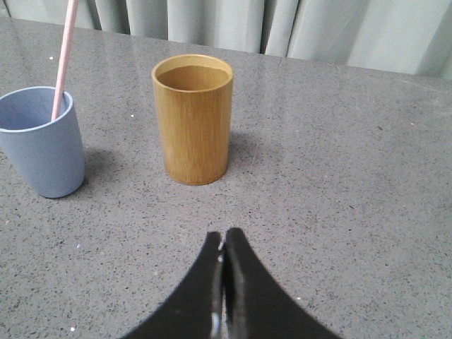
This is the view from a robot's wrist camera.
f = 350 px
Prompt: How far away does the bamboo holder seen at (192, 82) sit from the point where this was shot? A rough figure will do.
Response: 39 centimeters

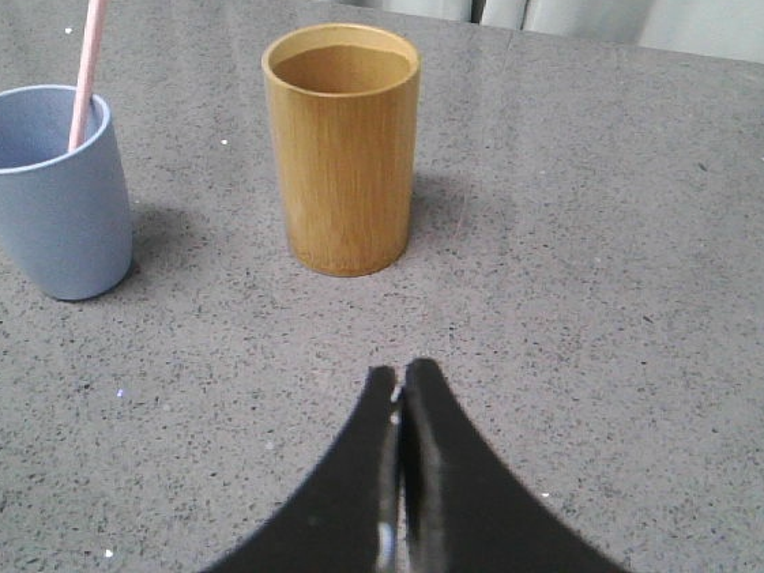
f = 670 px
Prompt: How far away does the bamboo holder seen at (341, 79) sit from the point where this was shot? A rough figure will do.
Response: 39 centimeters

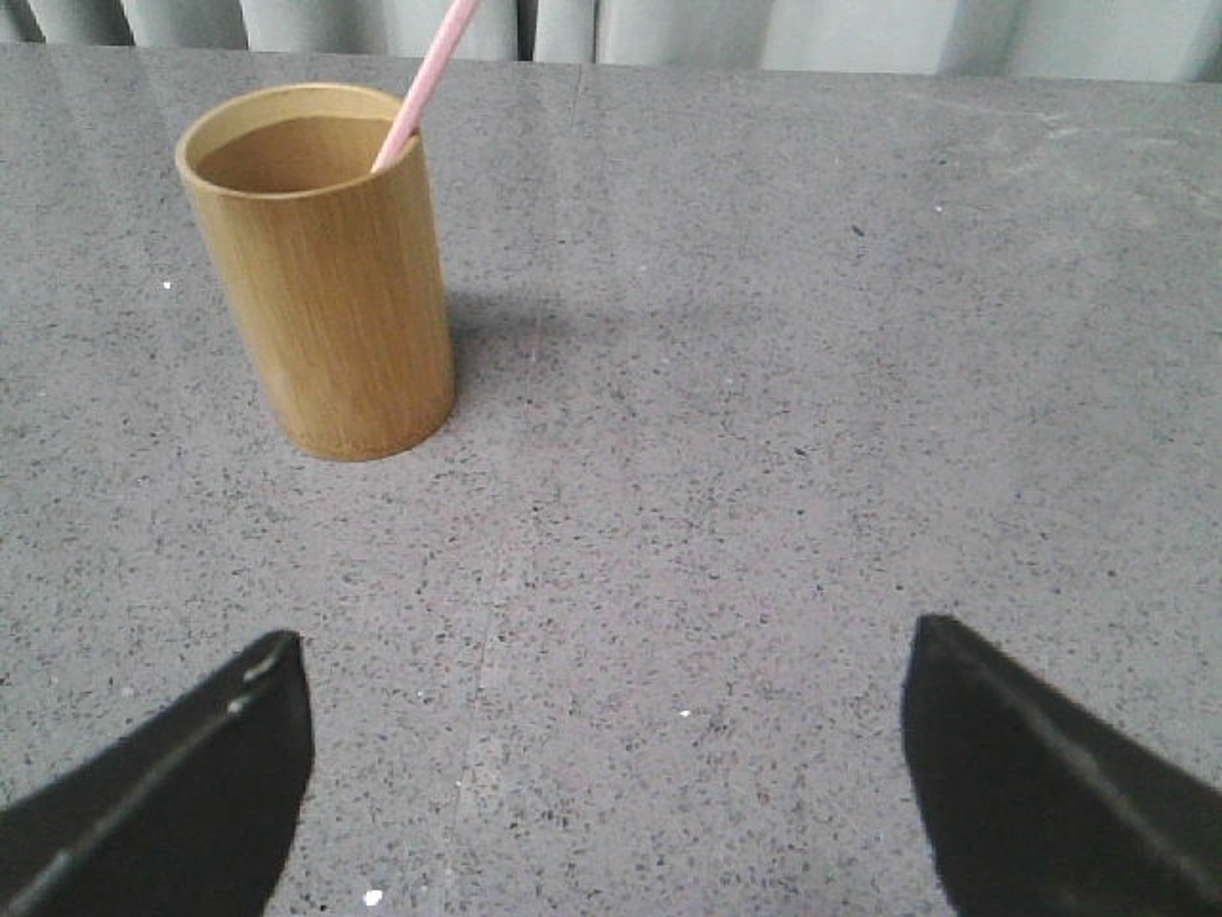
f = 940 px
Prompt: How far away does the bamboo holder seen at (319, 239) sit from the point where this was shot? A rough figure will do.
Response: 31 centimeters

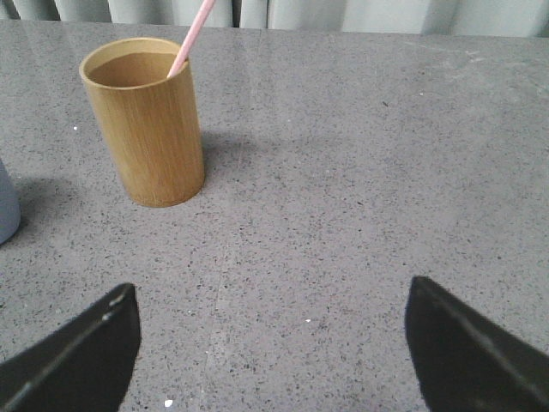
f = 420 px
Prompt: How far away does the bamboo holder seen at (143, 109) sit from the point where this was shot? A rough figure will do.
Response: 31 centimeters

